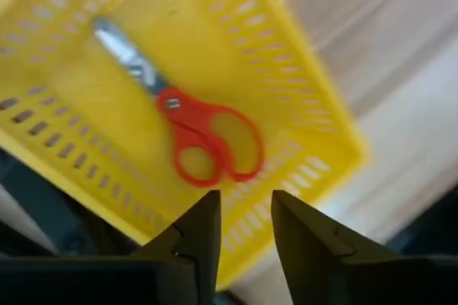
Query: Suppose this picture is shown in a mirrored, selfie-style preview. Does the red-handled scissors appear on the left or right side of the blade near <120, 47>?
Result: left
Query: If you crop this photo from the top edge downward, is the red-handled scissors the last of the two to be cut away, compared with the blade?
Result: yes
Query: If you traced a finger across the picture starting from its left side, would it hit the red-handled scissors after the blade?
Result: yes
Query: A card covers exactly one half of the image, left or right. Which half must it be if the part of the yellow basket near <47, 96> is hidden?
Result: left
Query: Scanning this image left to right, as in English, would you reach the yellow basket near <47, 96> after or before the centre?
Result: before
